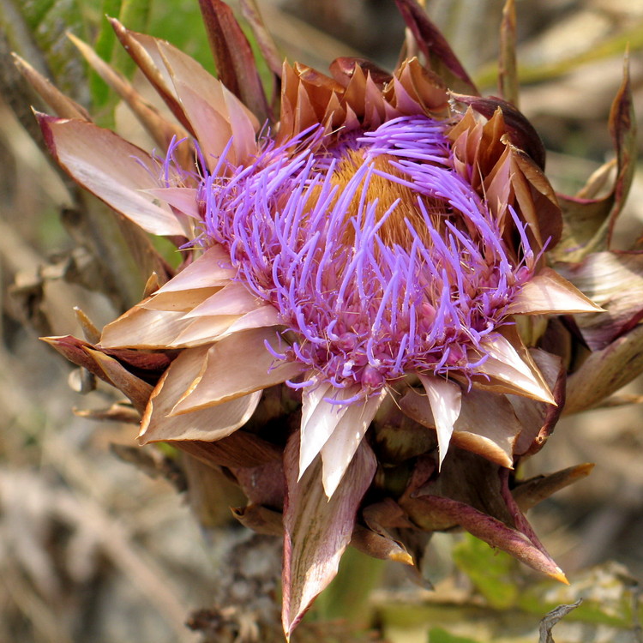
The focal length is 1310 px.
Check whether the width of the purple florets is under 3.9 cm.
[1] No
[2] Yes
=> [1]
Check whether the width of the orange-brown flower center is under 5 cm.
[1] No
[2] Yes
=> [2]
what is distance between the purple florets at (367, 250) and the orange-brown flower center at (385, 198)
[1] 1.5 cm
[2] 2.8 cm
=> [1]
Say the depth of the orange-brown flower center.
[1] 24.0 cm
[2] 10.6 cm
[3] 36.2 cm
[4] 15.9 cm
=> [1]
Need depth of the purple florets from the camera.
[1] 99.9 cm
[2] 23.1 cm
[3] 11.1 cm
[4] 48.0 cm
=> [2]
